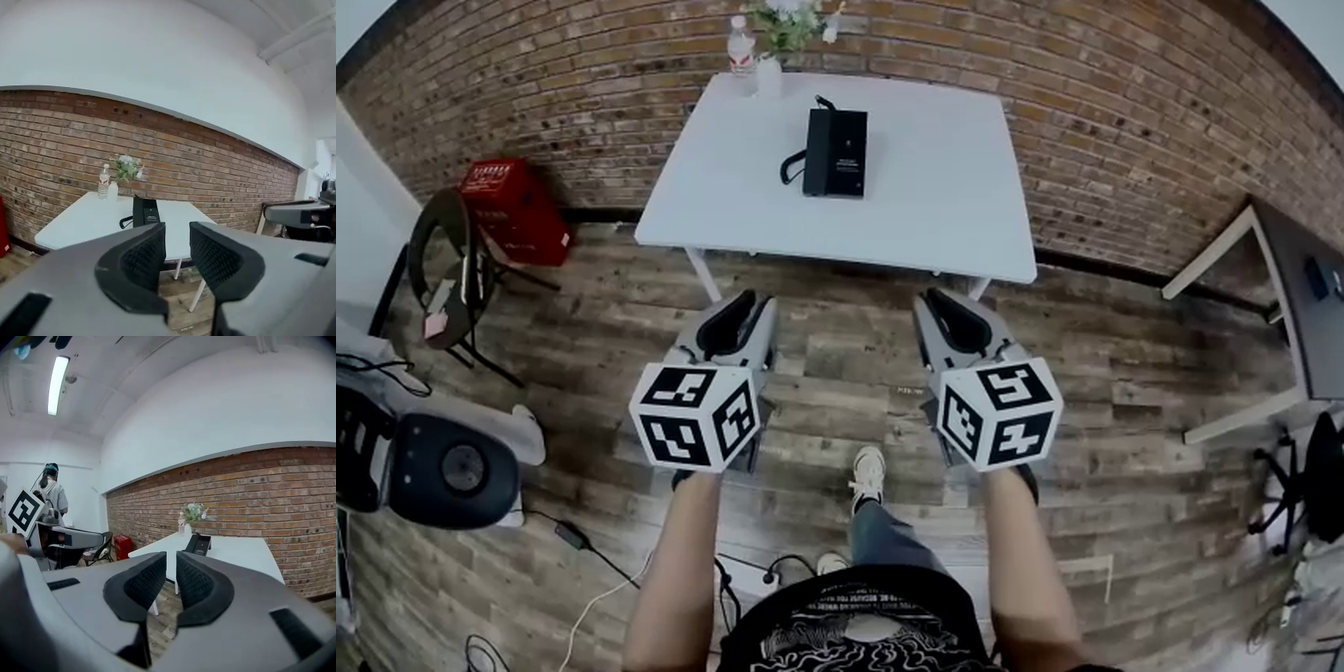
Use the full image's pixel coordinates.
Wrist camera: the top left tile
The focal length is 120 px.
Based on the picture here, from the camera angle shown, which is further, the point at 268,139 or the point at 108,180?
the point at 268,139

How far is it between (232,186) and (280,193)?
4.008ft

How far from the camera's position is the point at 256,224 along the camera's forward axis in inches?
53.93

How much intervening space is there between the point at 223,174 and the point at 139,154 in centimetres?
81.2

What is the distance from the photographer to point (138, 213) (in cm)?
52.0

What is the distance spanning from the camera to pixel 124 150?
2.883 feet

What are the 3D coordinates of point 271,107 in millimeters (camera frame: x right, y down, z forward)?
(1283, -766, 1111)

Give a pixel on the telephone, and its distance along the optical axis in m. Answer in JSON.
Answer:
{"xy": [146, 211], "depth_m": 0.545}

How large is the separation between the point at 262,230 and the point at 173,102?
2.035 meters

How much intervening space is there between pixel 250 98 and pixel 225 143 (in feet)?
1.974

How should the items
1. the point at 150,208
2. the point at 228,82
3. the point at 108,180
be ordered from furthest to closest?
the point at 228,82 > the point at 108,180 > the point at 150,208

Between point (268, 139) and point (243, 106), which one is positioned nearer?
point (243, 106)

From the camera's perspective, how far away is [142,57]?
71.1 centimetres

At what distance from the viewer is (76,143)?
781mm

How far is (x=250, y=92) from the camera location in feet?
3.287

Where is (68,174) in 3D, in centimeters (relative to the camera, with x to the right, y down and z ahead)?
(-75.0, 5.8, 77.8)

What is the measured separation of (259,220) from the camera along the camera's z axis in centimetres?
135.3

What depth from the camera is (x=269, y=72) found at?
1111 mm
